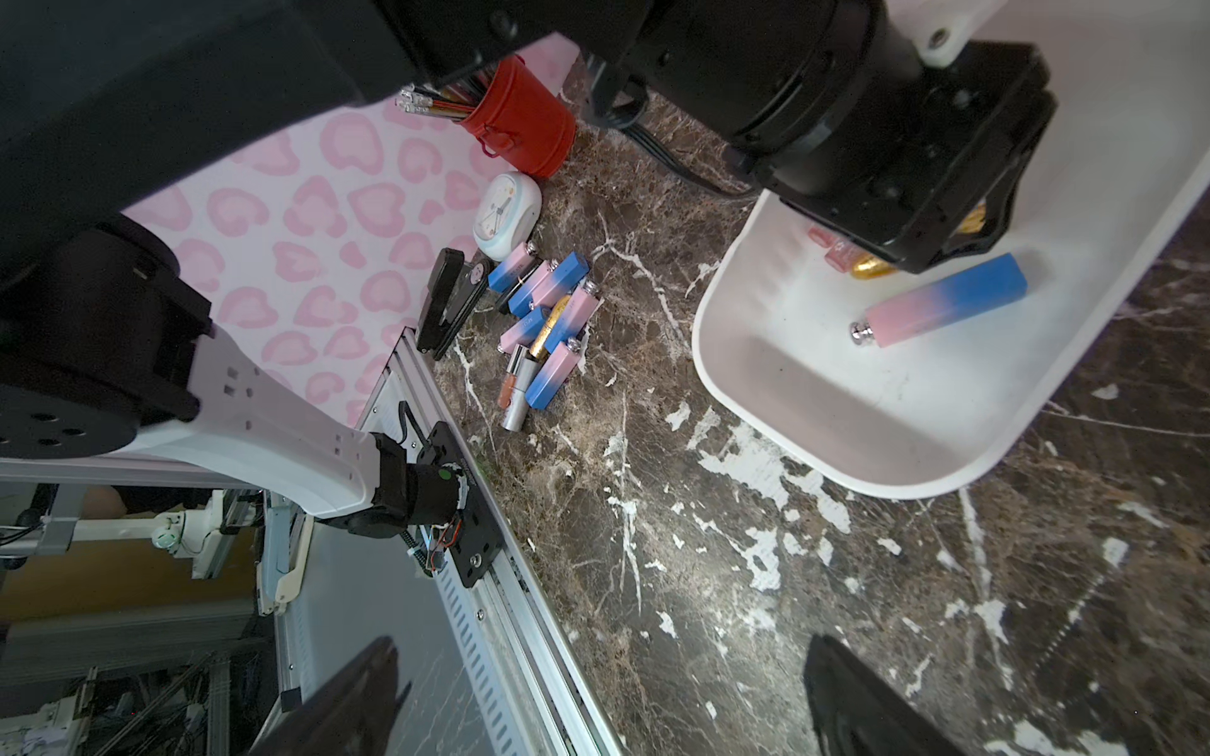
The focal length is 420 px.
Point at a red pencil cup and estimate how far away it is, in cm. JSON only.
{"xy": [523, 127], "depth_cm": 48.0}
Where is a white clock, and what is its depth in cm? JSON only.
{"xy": [506, 216], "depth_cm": 51.6}
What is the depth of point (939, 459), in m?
0.235
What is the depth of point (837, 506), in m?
0.264
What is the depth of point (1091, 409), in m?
0.205
